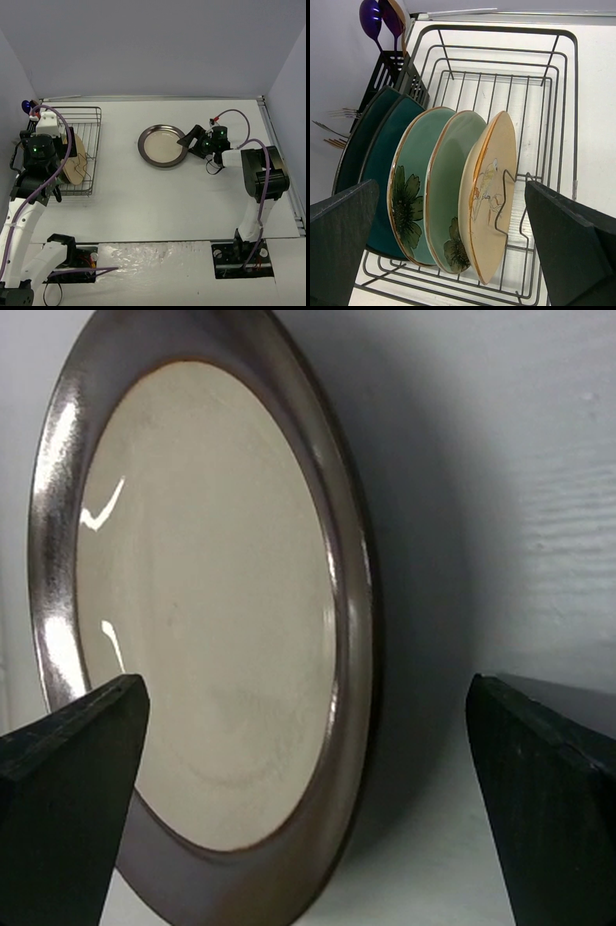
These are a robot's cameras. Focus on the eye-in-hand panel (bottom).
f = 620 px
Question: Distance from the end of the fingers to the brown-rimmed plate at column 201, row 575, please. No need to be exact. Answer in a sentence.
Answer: Measured from the fingertips, the brown-rimmed plate at column 201, row 575 is 8 cm away.

